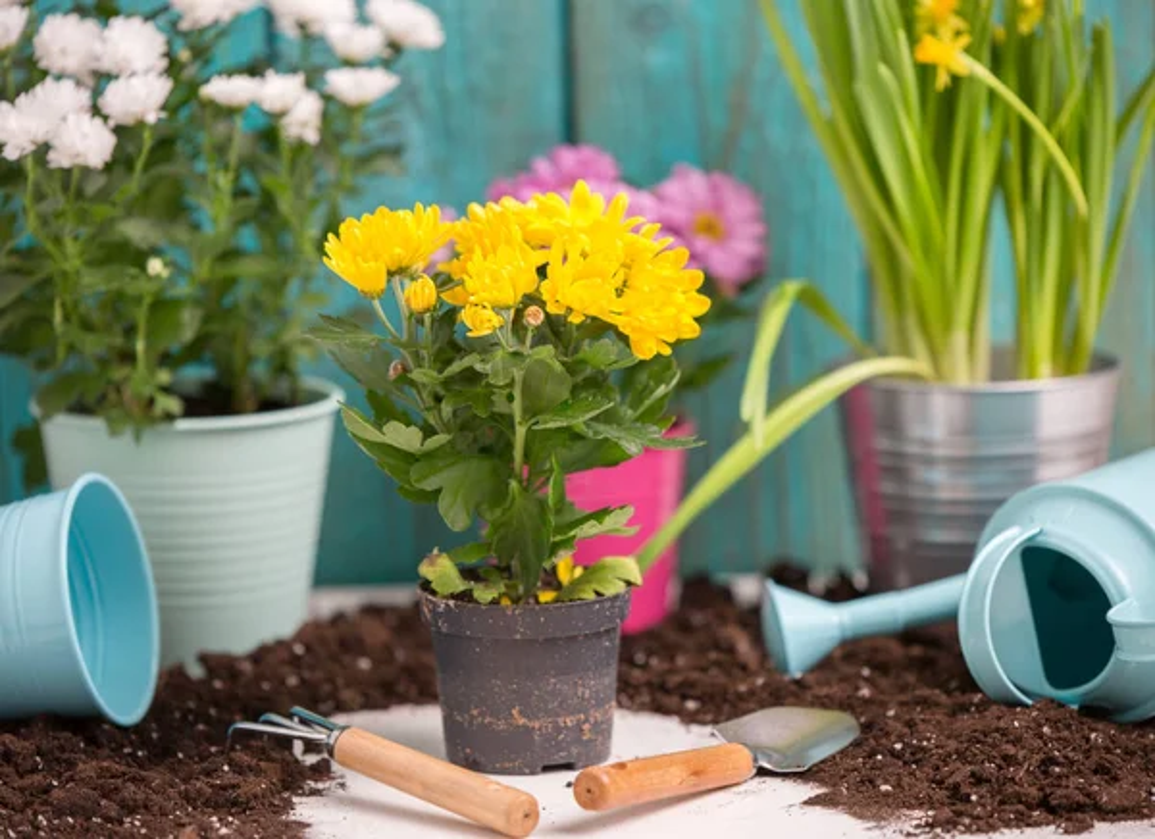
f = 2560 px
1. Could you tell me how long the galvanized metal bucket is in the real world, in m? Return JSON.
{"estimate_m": 0.18}
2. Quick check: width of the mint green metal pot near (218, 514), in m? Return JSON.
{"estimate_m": 0.19}
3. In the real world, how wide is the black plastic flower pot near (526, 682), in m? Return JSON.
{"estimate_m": 0.10}
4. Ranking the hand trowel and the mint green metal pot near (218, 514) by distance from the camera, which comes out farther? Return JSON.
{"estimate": "mint green metal pot"}
